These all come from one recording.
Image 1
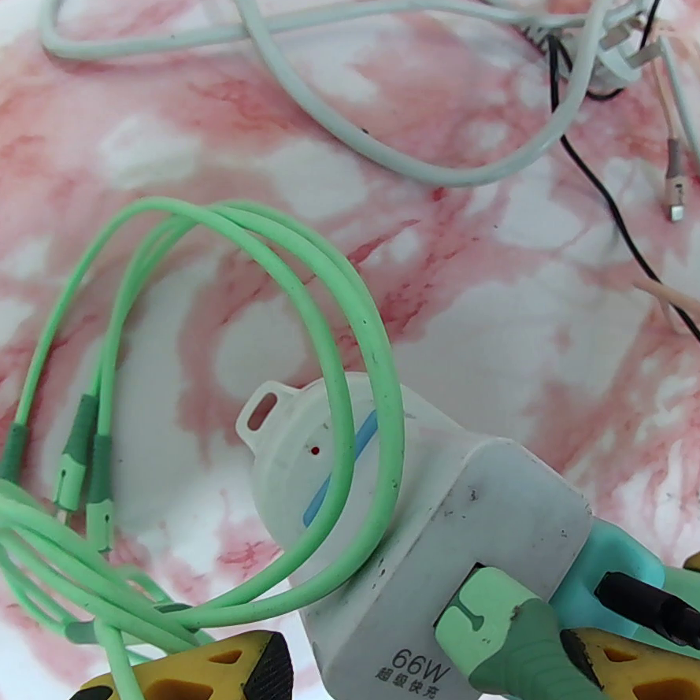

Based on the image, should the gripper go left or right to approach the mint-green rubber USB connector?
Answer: right
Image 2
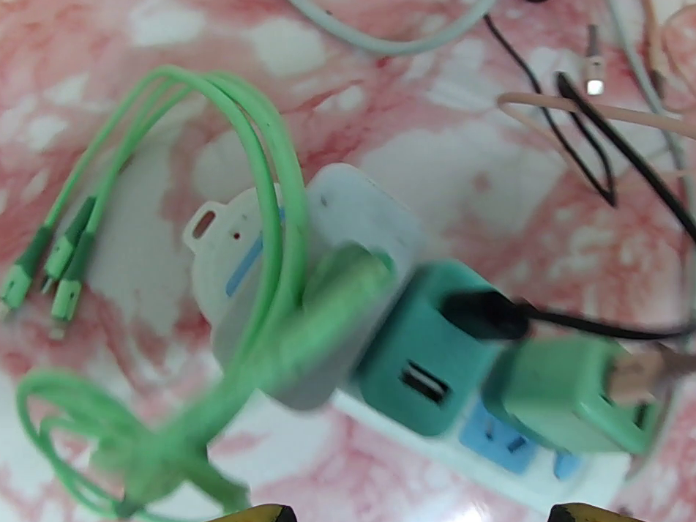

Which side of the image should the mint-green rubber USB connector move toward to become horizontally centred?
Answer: right
